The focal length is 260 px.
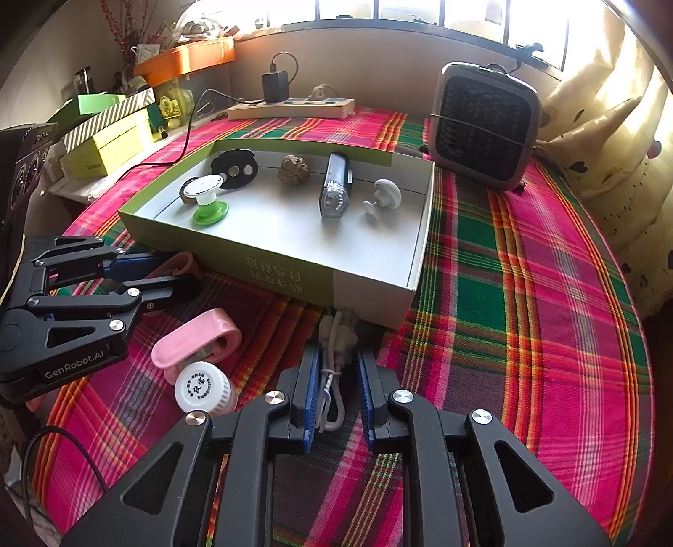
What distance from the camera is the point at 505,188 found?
227 mm

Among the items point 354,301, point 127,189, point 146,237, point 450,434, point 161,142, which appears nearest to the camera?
point 450,434

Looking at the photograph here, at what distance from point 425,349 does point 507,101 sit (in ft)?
0.806

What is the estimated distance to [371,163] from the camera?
0.216 meters

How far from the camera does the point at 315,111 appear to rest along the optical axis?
39.0 centimetres

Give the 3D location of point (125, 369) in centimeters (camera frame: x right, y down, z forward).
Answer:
(-13.2, 5.5, 11.7)

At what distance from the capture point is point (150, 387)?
11.3 centimetres

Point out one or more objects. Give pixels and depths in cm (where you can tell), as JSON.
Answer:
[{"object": "coiled white cable", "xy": [332, 336]}, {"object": "clip", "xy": [181, 262], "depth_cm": 15.4}]

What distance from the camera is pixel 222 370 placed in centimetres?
12.4

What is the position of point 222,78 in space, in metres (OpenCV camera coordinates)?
(-0.297, -0.541, 0.479)

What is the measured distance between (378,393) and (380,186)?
0.516ft

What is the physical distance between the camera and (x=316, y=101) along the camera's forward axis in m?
0.397

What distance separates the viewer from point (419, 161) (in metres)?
0.197

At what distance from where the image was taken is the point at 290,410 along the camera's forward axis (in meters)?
0.076

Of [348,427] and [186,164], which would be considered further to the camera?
[186,164]

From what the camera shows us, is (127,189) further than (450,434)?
Yes

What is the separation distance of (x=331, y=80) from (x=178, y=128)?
1.275 ft
